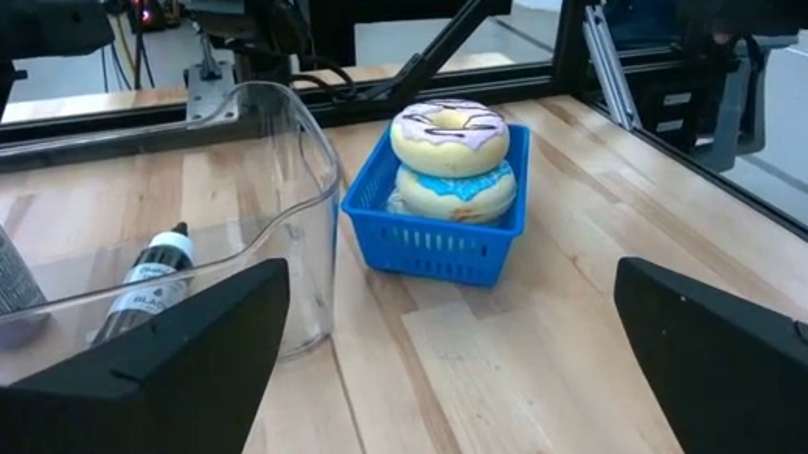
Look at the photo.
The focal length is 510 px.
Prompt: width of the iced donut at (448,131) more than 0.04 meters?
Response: Yes.

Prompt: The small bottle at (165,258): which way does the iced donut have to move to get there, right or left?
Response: Left.

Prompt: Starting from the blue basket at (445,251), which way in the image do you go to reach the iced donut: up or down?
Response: Up.

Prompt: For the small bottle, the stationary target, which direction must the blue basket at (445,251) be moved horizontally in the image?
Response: Left.

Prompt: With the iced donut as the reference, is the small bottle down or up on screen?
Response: Down.

